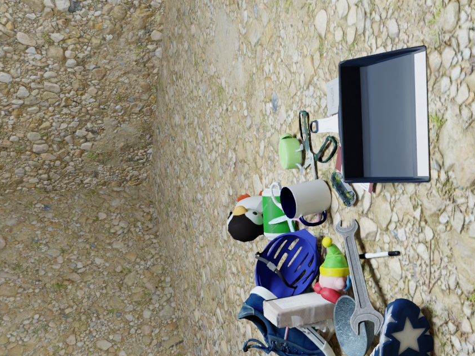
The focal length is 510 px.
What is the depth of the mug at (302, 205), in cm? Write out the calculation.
Edge pixels: (280, 202), (331, 201)
Physical size ≈ 12.3 cm
Size in pixels = sqrt((331 - 280)^2 + (202 - 201)^2) = 51 px
Distance = focal length * physical size / size in pixels = 510 * 12.3 / 51 = 123.0 cm
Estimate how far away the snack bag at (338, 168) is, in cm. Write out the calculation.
Edge pixels: (336, 155), (373, 192)
Physical size ≈ 11.3 cm
Size in pixels = sqrt((373 - 336)^2 + (192 - 155)^2) = 52 px
Distance = focal length * physical size / size in pixels = 510 * 11.3 / 52 = 110.8 cm
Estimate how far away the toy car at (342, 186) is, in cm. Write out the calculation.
Edge pixels: (332, 172), (353, 204)
Physical size ≈ 8.5 cm
Size in pixels = sqrt((353 - 332)^2 + (204 - 172)^2) = 38 px
Distance = focal length * physical size / size in pixels = 510 * 8.5 / 38 = 114.1 cm
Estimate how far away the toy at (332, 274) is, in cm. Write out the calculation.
Edge pixels: (331, 238), (320, 295)
Physical size ≈ 13.1 cm
Size in pixels = sqrt((331 - 320)^2 + (295 - 238)^2) = 58 px
Distance = focal length * physical size / size in pixels = 510 * 13.1 / 58 = 115.2 cm
